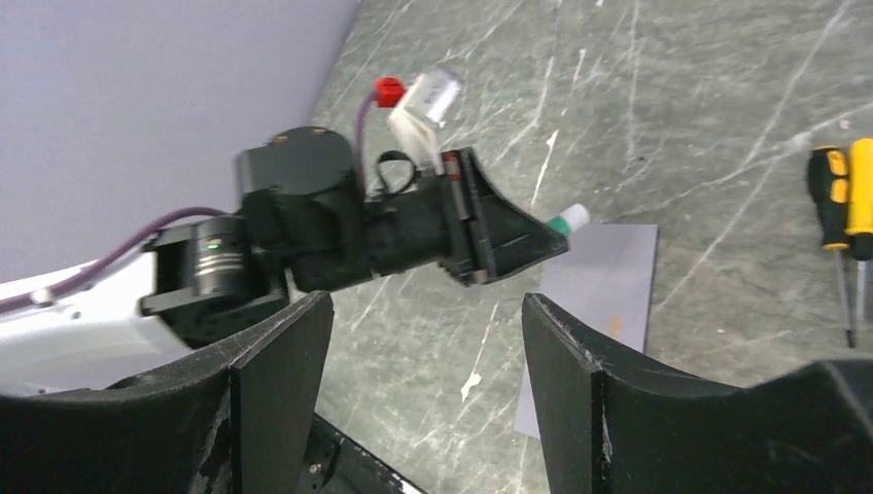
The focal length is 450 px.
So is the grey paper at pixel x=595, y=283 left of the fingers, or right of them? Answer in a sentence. Relative to the end effector, the grey paper at pixel x=595, y=283 falls on the right.
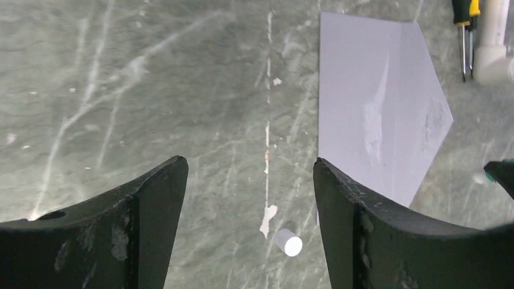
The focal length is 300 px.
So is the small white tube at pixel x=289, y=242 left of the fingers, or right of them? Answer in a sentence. Relative to the end effector, the small white tube at pixel x=289, y=242 falls on the right.
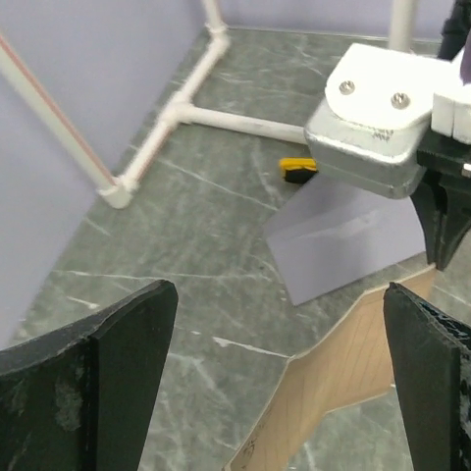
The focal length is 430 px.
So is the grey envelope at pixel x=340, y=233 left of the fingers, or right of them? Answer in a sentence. Relative to the end effector, the grey envelope at pixel x=340, y=233 falls on the right.
